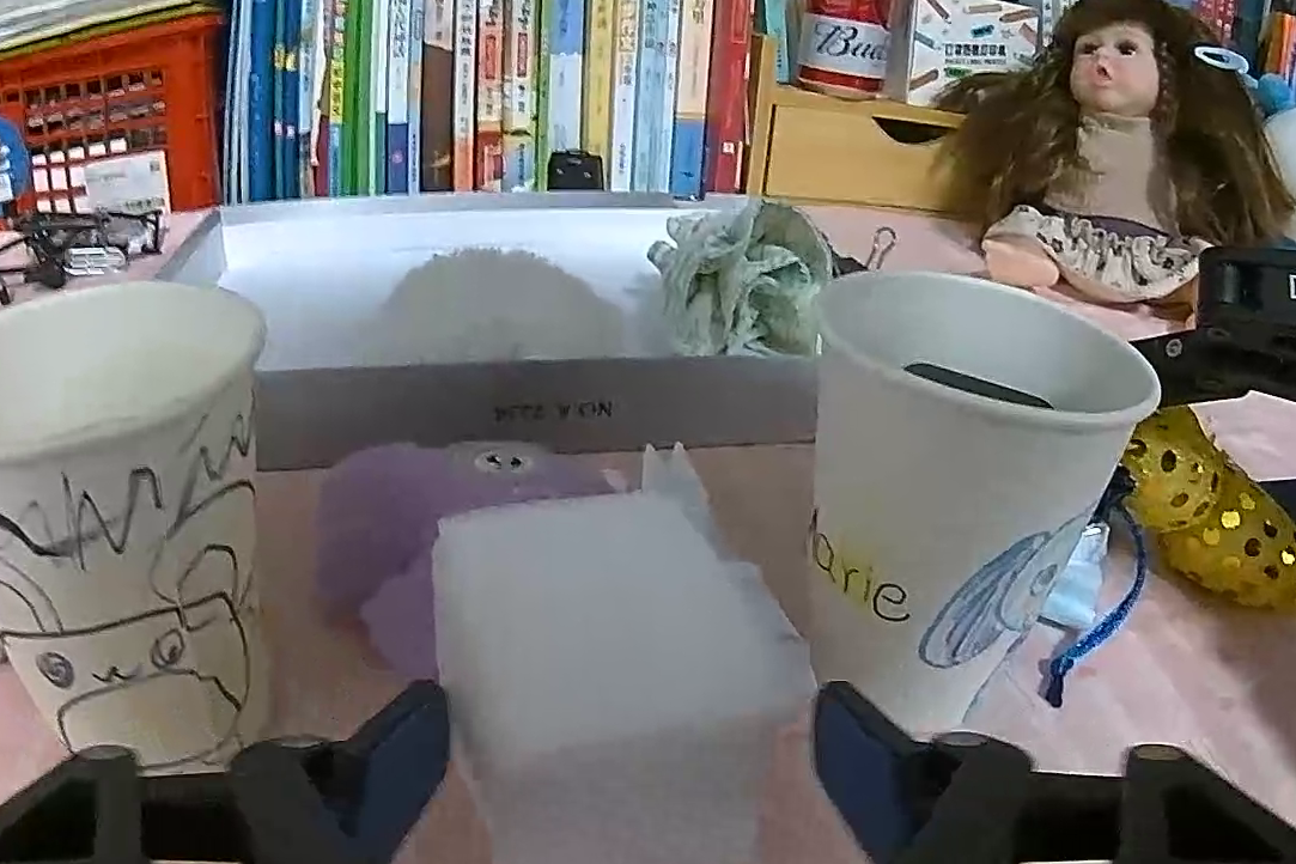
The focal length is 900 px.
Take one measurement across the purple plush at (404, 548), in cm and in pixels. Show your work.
Real size: about 6.6 cm
Edges: (333, 620), (512, 443)
Apparent size = sqrt((512 - 333)^2 + (620 - 443)^2) = 252 px
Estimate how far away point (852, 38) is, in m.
0.574
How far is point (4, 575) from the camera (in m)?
0.123
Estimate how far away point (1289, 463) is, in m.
0.346
